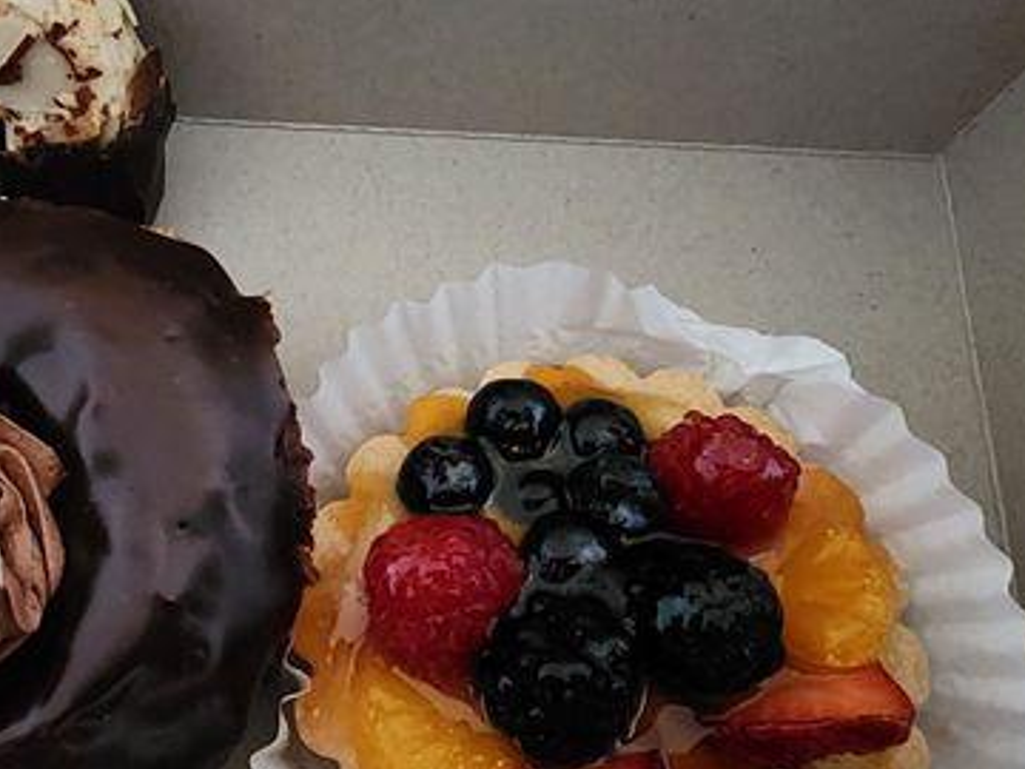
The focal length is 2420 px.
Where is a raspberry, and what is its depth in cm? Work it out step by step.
Pixel: (439, 593)
Opposite edges: (408, 673), (471, 516)
Size in pixels = √((471 − 408)² + (673 − 516)²) = 169 px
Actual size ≈ 2.2 cm
Distance from the camera = focal length × actual size ÷ size in pixels = 2420 × 2.2 ÷ 169 = 31.5 cm
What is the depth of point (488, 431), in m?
0.33
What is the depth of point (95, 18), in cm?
35.5
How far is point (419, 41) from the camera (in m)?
0.39
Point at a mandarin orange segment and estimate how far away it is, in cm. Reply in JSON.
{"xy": [428, 756], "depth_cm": 31.3}
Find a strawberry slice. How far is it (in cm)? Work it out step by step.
Pixel: (821, 716)
Opposite edges: (716, 730), (912, 704)
Size in pixels = √((912 − 716)² + (730 − 704)²) = 198 px
Actual size ≈ 2.6 cm
Distance from the camera = focal length × actual size ÷ size in pixels = 2420 × 2.6 ÷ 198 = 31.8 cm
